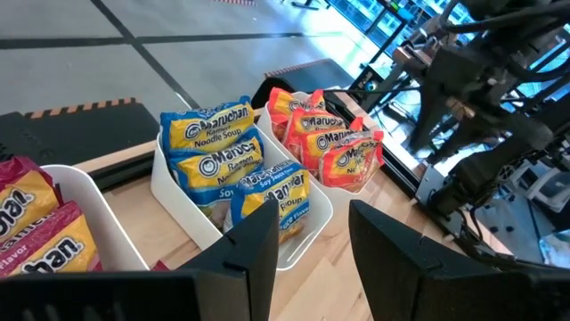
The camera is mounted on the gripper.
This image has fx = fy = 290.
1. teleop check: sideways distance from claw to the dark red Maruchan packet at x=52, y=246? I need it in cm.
16.3 cm to the left
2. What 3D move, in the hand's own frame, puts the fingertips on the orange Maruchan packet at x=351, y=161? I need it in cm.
8.1 cm to the right, 8.5 cm down, 30.0 cm forward
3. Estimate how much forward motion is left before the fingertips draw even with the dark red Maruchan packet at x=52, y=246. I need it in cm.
About 5.8 cm
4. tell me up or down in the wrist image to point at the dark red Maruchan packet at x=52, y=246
Down
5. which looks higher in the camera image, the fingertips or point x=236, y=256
The fingertips
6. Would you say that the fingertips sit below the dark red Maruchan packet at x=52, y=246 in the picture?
No
